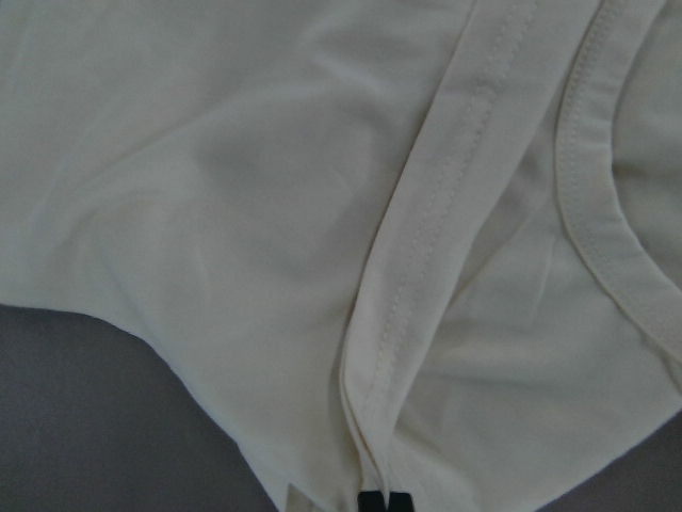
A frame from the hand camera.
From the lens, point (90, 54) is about 22 cm away.
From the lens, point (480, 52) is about 18 cm away.
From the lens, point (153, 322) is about 20 cm away.
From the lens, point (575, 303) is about 18 cm away.
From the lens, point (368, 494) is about 17 cm away.
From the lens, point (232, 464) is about 22 cm away.
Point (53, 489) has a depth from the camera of 24 cm.
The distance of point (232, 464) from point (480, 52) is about 20 cm.
